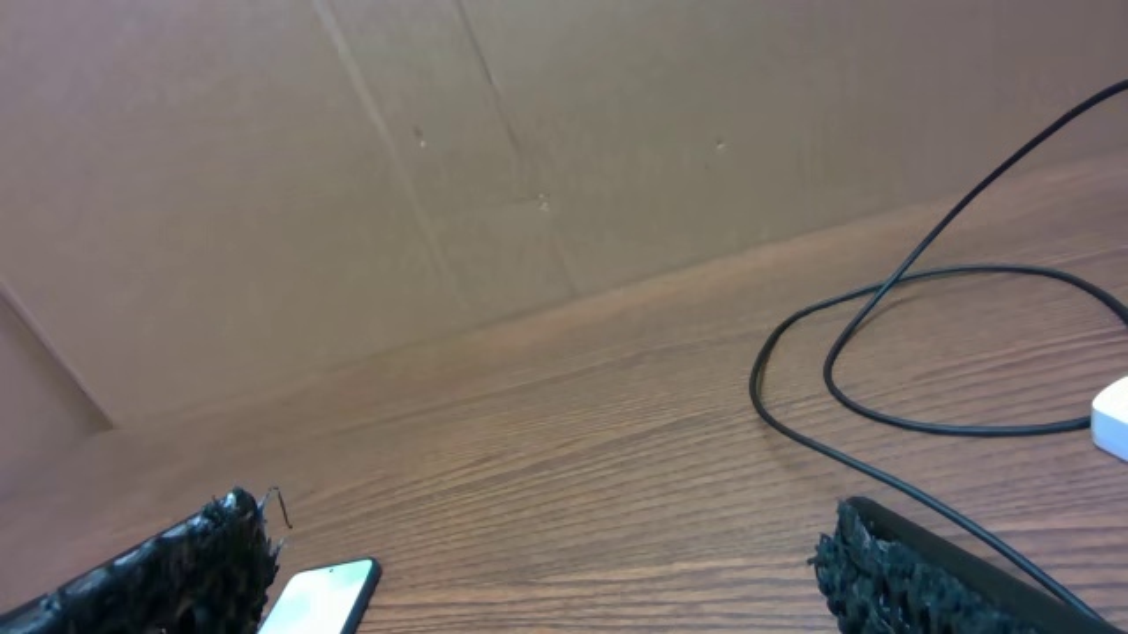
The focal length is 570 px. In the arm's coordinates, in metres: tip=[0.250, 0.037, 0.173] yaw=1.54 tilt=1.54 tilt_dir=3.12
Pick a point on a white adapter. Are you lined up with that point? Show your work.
White adapter: pixel (1111, 404)
Where the gripper would land if lowered vertically: below the image
Error right in the image: about 0.208 m
Error up in the image: about 0.148 m
Image right, in the arm's axes = (cos(yaw), sin(yaw)) = (cos(1.54), sin(1.54)) = (0.031, 1.000)
Image up, in the arm's axes = (-sin(yaw), cos(yaw)) = (-1.000, 0.031)
Move = error right * image right + error up * image up = 0.208 * (0.031, 1.000) + 0.148 * (-1.000, 0.031) = (-0.142, 0.213) m
Target = tip + move = (0.250, 0.037) + (-0.142, 0.213) = (0.108, 0.250) m
Length of the move = sqrt((-0.142)^2 + 0.213^2) = 0.256 m
Lined up (within 0.02 m)? 0.256 >= 0.02, so no
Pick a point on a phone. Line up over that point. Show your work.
Phone: pixel (326, 592)
Where the gripper would land if lowered vertically: below the image
Error right in the image: about -0.238 m
Error up in the image: about 0.186 m
Image right, in the arm's axes = (cos(yaw), sin(yaw)) = (cos(1.54), sin(1.54)) = (0.031, 1.000)
Image up, in the arm's axes = (-sin(yaw), cos(yaw)) = (-1.000, 0.031)
Move = error right * image right + error up * image up = -0.238 * (0.031, 1.000) + 0.186 * (-1.000, 0.031) = (-0.193, -0.232) m
Target = tip + move = (0.250, 0.037) + (-0.193, -0.232) = (0.057, -0.195) m
Length of the move = sqrt((-0.193)^2 + (-0.232)^2) = 0.302 m
Already lined up (within 0.02 m)? 0.302 >= 0.02, so no
